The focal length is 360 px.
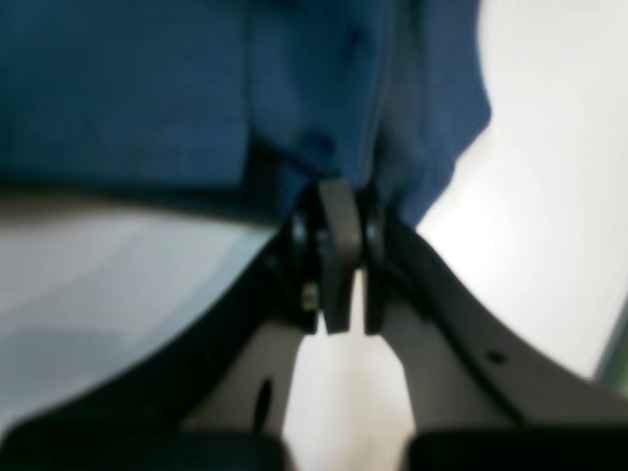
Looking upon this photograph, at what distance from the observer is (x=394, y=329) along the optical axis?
87 millimetres

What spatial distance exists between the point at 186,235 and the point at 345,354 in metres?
0.071

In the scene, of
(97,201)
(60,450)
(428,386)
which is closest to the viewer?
(60,450)

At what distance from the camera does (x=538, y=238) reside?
13.4 centimetres

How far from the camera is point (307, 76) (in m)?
0.108

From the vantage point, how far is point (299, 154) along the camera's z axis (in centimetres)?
11.1

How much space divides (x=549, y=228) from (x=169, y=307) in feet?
0.470

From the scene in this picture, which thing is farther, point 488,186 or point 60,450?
point 488,186

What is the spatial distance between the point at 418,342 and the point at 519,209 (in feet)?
0.284

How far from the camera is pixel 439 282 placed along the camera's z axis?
0.074 meters

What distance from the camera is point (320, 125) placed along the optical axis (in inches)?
4.30

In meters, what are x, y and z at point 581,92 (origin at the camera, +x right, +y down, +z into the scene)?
(0.099, -0.053, 0.123)

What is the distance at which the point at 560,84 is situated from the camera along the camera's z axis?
0.397 ft

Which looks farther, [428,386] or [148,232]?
[148,232]

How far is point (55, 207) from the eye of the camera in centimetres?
11.2

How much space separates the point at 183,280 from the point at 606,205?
16.4 cm

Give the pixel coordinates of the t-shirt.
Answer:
[128, 86]

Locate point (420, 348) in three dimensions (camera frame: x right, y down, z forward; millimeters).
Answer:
(22, 24, 73)
